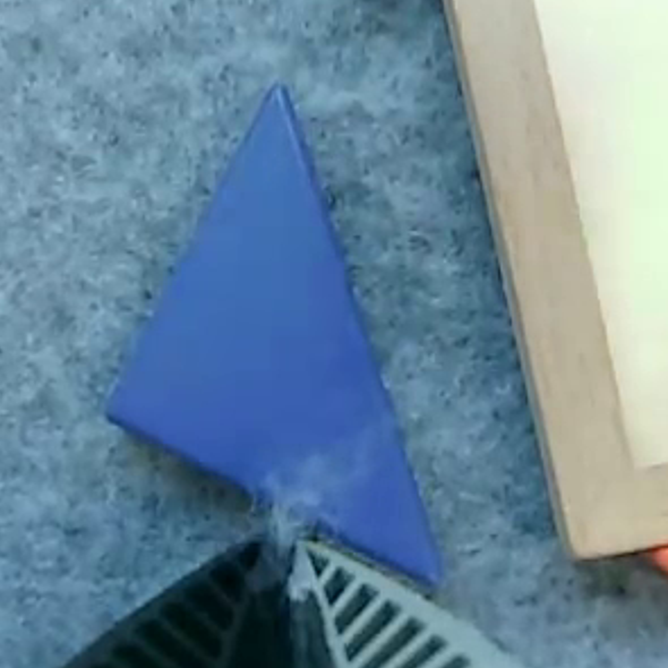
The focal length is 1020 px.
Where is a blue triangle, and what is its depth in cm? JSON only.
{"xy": [250, 374], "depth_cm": 12.2}
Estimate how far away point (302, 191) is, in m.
0.123
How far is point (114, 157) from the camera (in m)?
0.134
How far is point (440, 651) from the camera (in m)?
0.099
